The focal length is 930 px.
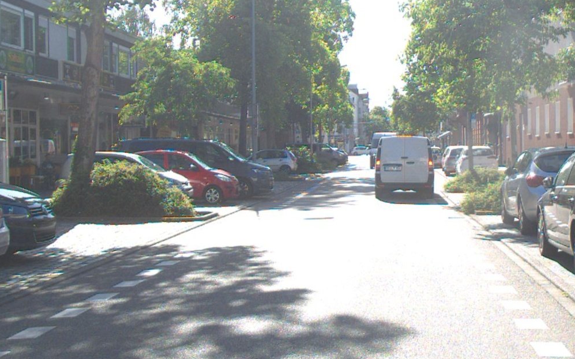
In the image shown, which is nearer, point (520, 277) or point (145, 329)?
point (145, 329)

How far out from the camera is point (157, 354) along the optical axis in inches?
290

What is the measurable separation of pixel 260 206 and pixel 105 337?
19508 millimetres

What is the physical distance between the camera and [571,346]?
702 centimetres

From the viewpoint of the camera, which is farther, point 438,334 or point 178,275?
point 178,275

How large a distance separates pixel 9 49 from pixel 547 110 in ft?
79.5

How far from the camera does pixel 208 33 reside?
1833 inches

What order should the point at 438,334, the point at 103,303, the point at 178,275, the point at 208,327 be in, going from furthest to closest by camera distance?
the point at 178,275
the point at 103,303
the point at 208,327
the point at 438,334

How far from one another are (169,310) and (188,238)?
847cm

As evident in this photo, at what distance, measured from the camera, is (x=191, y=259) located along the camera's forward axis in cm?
1407

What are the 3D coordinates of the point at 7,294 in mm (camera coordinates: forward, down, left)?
(11303, 1264, 3242)

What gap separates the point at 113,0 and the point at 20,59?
9.92 m

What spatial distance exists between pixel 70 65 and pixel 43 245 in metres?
21.3

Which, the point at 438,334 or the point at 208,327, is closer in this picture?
the point at 438,334

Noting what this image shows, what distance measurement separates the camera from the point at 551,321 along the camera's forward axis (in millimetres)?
8082

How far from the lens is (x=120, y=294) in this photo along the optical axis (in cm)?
1088

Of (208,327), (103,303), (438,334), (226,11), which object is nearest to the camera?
(438,334)

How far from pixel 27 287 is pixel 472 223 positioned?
32.7 feet

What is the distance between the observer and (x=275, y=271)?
12.0m

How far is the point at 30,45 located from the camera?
3712 cm

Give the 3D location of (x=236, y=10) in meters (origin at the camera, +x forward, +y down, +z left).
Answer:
(44.90, -7.77, 2.44)

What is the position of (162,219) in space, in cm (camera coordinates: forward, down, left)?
(2202, 86, 285)

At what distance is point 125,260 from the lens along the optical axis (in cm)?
1477
